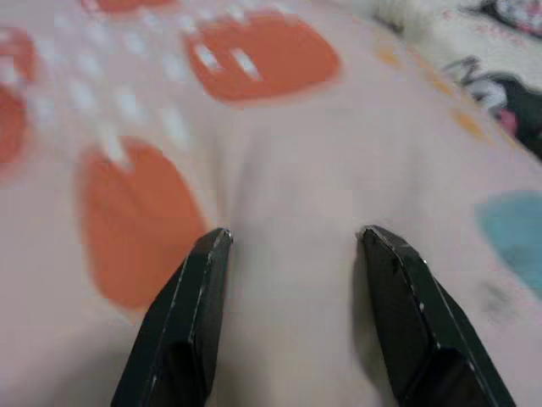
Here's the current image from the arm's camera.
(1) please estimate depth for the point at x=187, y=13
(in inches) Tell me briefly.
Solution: 7 in or so.
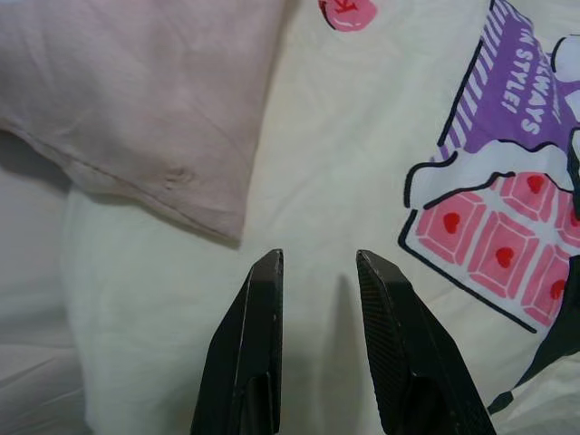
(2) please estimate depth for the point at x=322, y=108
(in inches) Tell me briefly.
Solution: 7 in or so.
